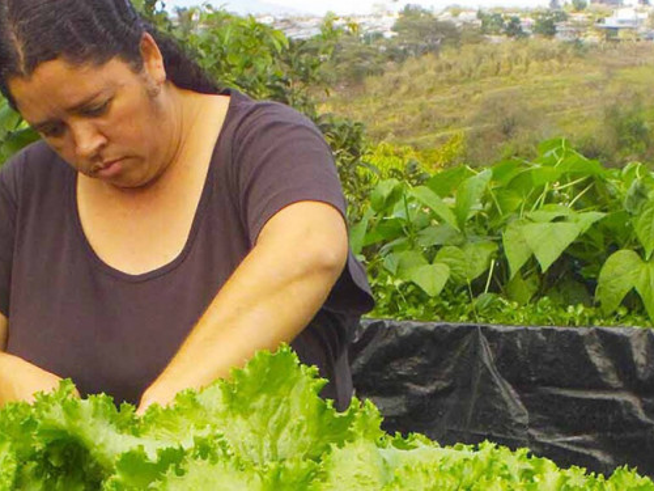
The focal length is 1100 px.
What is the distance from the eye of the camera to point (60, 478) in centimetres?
109

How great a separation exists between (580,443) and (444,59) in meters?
14.3

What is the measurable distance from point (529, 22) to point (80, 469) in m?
19.5

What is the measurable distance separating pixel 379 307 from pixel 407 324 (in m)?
0.20

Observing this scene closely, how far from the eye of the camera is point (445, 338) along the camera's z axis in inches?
149

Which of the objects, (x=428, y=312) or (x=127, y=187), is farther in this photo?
(x=428, y=312)

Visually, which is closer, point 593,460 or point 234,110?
point 234,110

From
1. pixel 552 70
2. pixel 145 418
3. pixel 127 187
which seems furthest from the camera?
pixel 552 70

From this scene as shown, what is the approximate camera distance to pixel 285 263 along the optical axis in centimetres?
149

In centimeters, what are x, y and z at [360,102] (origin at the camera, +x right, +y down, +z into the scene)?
(47, -202, 1554)

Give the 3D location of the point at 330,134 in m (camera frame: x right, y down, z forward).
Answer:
(0.02, -0.59, 5.87)

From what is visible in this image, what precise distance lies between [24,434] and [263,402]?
9.5 inches

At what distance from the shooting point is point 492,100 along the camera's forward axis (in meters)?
16.4

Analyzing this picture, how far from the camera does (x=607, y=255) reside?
157 inches

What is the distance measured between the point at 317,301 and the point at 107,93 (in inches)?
16.6

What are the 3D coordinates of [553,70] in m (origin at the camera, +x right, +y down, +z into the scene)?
(3.61, -2.79, 17.60)

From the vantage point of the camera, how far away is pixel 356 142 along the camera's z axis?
5.99m

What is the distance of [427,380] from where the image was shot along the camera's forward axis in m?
3.83

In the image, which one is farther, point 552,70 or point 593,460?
point 552,70

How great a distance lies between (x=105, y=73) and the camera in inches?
60.8

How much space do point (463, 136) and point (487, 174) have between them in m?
10.8

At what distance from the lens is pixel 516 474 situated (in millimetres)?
1058

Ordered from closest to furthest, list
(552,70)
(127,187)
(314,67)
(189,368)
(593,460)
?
(189,368) → (127,187) → (593,460) → (314,67) → (552,70)
